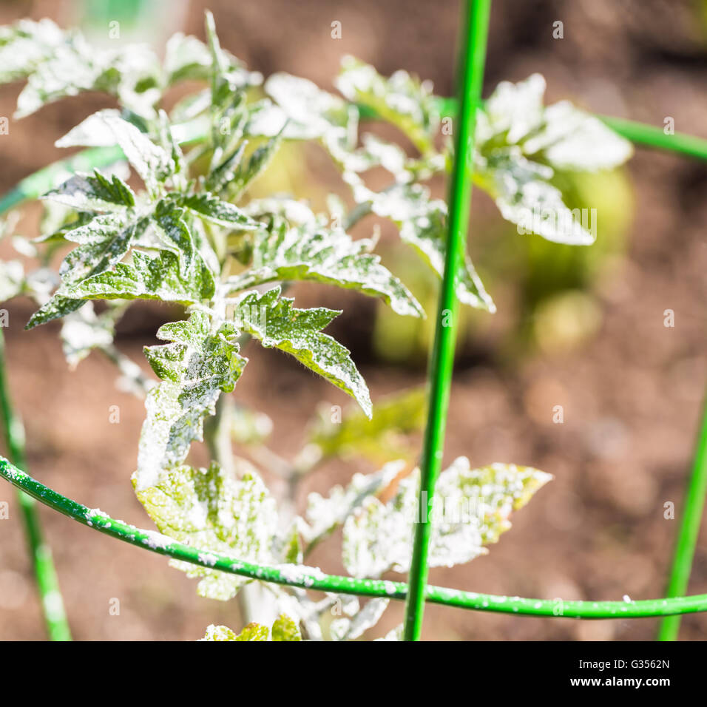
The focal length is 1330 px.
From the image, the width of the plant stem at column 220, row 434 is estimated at 0.8cm.
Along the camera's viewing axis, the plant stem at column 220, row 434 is 42.3cm out.
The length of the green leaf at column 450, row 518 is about 6.6cm.
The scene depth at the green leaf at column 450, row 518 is 39.4cm.
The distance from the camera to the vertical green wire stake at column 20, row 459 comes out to 48.7cm.
